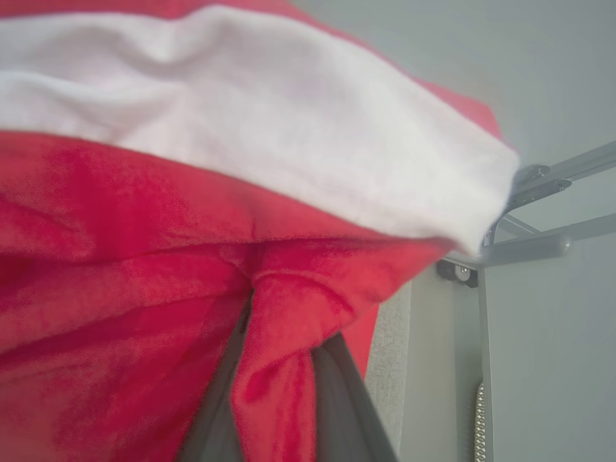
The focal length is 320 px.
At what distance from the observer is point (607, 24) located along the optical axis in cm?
38.4

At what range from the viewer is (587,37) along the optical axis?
1.316 ft

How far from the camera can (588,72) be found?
42.5 cm

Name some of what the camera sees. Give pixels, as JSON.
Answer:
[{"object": "red-and-white fabric garment", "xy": [128, 224]}]

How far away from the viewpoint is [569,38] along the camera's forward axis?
40.7 cm

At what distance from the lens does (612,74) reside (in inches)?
16.45
